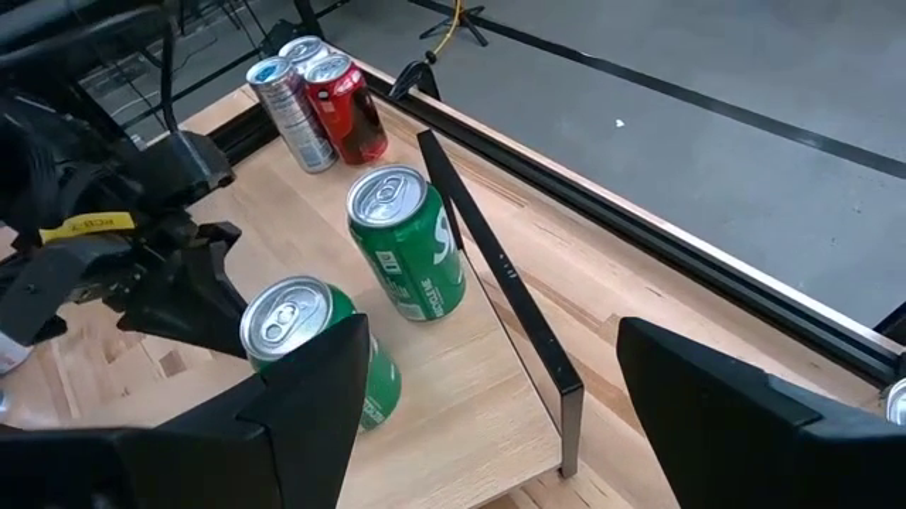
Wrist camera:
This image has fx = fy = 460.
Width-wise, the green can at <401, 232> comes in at 2.3 inches.
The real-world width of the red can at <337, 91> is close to 2.4 inches.
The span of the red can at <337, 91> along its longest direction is 4.9 inches.
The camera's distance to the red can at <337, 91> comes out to 19.7 inches.
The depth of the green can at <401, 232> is 11.5 inches.
